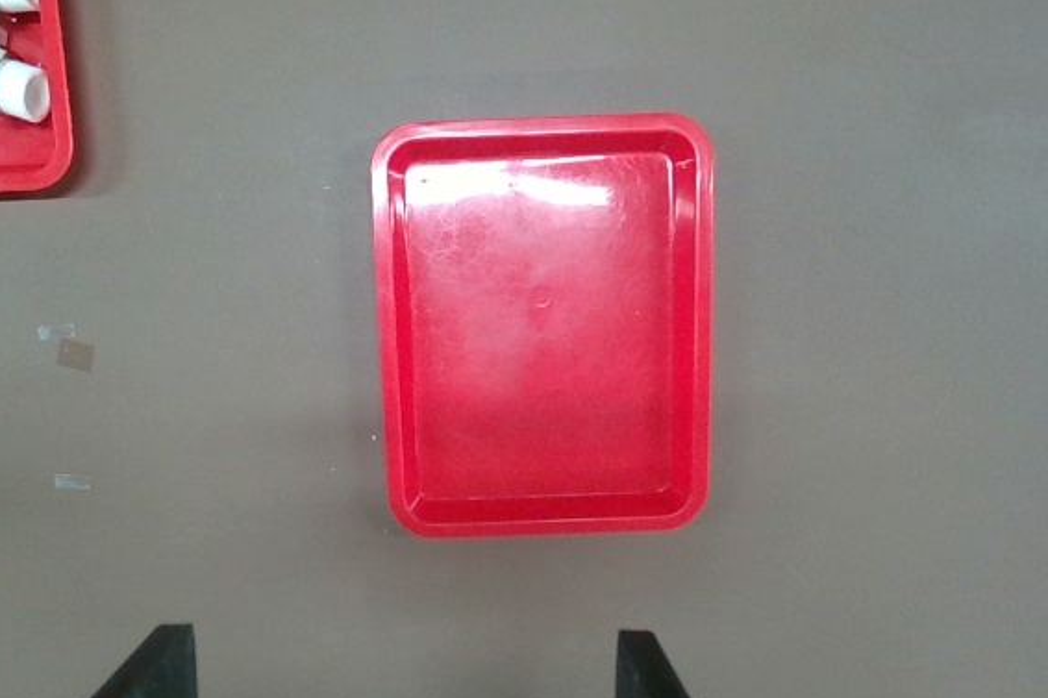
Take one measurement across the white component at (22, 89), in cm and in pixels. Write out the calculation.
Actual span ≈ 3.8 cm
Opposite edges: (16, 116), (28, 66)
Span in the image = √((28 - 16)² + (116 - 66)²) = 51 px
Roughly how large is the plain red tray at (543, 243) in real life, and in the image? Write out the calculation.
Actual span ≈ 32.9 cm
Opposite edges: (540, 120), (554, 532)
Span in the image = √((554 - 540)² + (532 - 120)²) = 412 px
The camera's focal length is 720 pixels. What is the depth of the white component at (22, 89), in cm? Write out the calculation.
Distance = focal length · actual span / span in the image = 720 · 3.8 / 51 = 53.6 cm
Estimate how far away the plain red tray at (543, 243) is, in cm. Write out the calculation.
Distance = focal length · actual span / span in the image = 720 · 32.9 / 412 = 57.5 cm
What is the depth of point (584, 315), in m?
0.597
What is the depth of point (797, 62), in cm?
56.4
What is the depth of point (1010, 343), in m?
0.597
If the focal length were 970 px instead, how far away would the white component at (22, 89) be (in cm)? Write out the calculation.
Distance = focal length · actual span / span in the image = 970 · 3.8 / 51 = 72.3 cm
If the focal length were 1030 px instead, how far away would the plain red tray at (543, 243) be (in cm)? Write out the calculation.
Distance = focal length · actual span / span in the image = 1030 · 32.9 / 412 = 82.2 cm
